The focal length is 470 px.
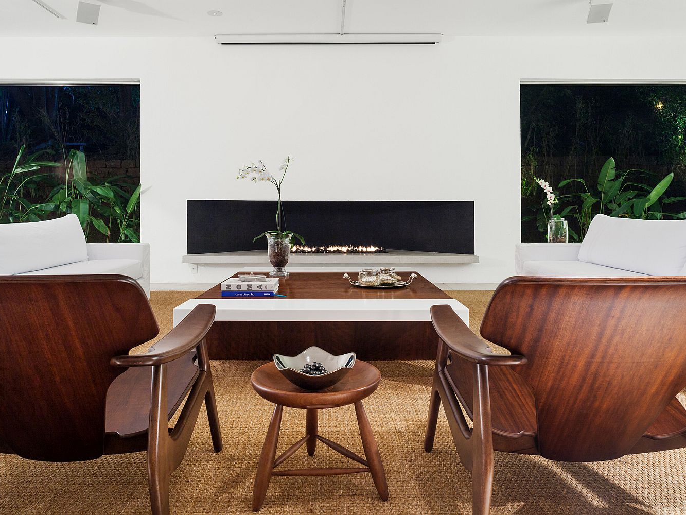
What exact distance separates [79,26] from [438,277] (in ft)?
15.0

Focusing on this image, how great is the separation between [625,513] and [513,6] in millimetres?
4411

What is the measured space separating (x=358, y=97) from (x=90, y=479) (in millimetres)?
4490

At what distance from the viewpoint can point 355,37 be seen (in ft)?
16.2

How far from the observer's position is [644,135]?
5.35m

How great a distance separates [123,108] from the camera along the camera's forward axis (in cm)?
527

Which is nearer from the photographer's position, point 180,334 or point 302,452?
point 180,334

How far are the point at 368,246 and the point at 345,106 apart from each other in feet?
5.13

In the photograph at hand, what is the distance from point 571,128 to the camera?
5.37 m

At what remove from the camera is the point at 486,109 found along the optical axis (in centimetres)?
514

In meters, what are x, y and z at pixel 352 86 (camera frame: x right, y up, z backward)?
(0.10, 1.85, -5.09)

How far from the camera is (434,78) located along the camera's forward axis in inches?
201

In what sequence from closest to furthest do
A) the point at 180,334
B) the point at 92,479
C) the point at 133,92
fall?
the point at 180,334
the point at 92,479
the point at 133,92

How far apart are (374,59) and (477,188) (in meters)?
1.77

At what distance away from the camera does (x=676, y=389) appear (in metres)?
1.04

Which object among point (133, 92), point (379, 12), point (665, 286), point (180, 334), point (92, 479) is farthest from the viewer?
point (133, 92)

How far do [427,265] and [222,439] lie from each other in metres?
3.75

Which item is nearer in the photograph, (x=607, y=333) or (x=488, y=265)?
(x=607, y=333)

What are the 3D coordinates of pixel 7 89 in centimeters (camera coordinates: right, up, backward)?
(-376, 189, -519)

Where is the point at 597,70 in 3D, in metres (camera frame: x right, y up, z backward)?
(2.75, 2.02, -5.14)

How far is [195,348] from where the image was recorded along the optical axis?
1514 mm

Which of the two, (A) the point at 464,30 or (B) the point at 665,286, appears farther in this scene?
(A) the point at 464,30

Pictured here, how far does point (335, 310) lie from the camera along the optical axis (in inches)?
83.2
